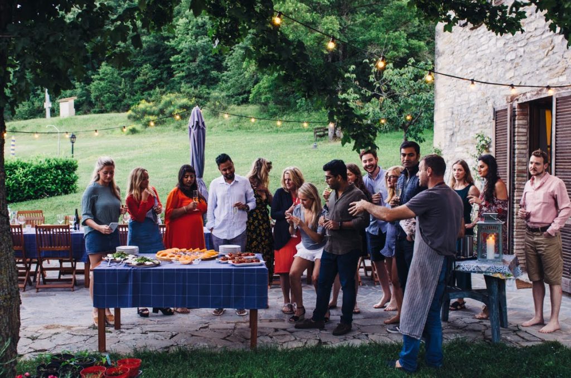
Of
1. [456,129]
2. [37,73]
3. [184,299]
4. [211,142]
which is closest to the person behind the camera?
[37,73]

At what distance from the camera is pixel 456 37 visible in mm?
10477

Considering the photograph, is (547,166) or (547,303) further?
(547,303)

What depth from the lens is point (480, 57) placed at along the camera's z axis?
9.49 meters

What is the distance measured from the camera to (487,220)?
202 inches

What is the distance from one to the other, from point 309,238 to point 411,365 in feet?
6.35

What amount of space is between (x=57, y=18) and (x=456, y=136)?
8747 millimetres

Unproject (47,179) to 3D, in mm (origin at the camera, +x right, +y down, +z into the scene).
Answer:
(-8378, -323, 18328)

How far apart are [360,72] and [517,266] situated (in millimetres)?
20917

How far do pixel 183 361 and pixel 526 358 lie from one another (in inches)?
116

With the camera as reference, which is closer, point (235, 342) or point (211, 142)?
point (235, 342)

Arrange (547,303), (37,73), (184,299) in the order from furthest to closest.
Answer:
(547,303)
(184,299)
(37,73)

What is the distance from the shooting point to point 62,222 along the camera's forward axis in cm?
821

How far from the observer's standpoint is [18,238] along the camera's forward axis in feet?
24.5

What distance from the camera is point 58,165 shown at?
18.5 metres

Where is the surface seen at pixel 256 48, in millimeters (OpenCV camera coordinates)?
(-222, -1090, 4039)

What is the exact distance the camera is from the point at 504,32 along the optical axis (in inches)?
194

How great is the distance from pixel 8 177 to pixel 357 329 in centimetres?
1598

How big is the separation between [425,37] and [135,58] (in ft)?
52.0

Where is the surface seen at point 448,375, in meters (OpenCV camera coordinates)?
(1.31, 1.50, 4.19)

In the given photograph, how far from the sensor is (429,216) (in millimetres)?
4113

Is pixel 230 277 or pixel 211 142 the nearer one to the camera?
pixel 230 277

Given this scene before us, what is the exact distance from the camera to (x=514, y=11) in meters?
4.75
